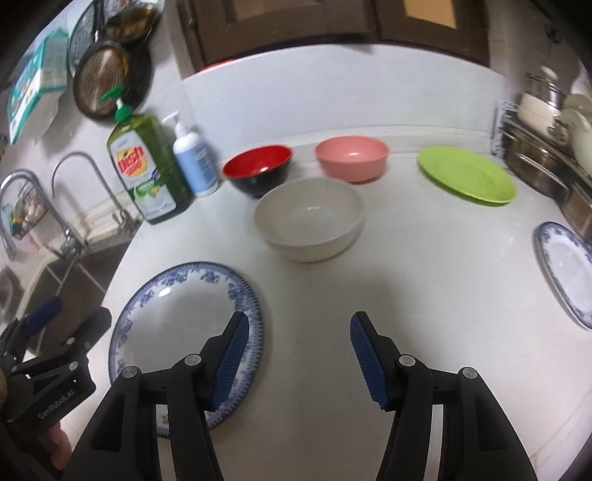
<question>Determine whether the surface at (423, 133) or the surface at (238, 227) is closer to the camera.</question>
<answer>the surface at (238, 227)</answer>
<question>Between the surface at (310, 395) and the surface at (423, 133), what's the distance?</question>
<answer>0.528 m</answer>
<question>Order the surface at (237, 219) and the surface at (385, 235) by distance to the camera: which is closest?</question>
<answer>the surface at (385, 235)</answer>
